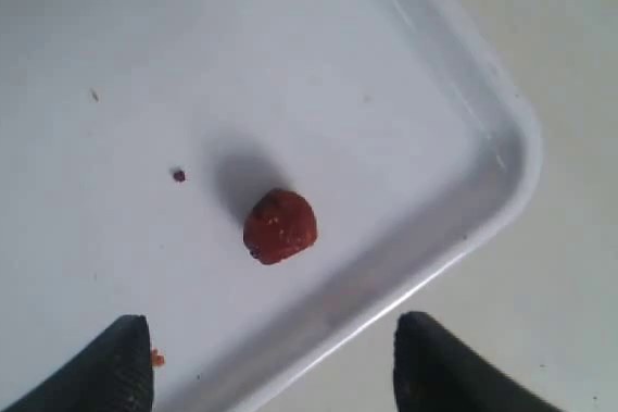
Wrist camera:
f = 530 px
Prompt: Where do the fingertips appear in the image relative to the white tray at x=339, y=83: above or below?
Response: below

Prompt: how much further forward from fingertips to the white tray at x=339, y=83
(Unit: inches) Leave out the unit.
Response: 3.5

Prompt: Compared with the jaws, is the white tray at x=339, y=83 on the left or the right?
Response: right

